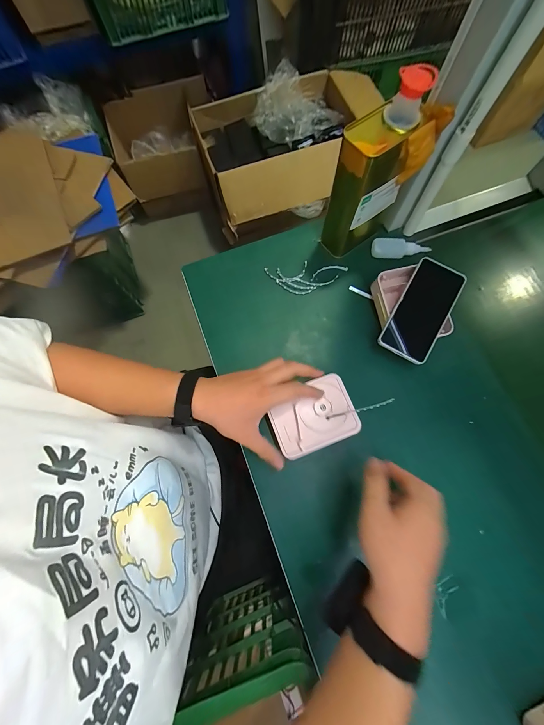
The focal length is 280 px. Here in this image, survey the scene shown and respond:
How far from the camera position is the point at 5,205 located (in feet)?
3.160

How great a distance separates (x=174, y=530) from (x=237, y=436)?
0.147 m

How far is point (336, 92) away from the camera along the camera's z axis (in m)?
1.245

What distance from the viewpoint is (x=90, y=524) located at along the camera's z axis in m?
0.249

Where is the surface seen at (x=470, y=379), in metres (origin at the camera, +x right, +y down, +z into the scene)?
(0.333, 0.028, 0.463)

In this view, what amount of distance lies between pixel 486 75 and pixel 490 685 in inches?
31.74

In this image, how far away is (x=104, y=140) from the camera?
1.063 m

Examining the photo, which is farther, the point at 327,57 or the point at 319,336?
the point at 327,57

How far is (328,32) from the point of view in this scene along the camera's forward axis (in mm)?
1072

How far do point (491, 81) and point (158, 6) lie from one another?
3.967 ft

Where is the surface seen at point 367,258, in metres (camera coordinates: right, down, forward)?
(0.182, -0.200, 0.526)

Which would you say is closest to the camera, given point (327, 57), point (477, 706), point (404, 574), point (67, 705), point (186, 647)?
point (67, 705)

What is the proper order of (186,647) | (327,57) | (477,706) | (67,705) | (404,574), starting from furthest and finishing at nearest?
(327,57) → (477,706) → (186,647) → (404,574) → (67,705)

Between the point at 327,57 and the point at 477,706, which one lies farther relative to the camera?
the point at 327,57

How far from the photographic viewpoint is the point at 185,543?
1.247ft

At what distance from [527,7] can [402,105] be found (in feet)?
0.388

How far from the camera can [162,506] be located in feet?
1.158

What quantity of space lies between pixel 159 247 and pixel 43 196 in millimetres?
576

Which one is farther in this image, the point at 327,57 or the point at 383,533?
the point at 327,57

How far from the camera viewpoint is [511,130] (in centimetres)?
141.7

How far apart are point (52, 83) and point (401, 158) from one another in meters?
1.400

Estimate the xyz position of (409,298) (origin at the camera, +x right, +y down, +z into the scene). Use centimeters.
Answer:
(23.7, -11.1, 47.5)

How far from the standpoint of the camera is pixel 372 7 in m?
1.000
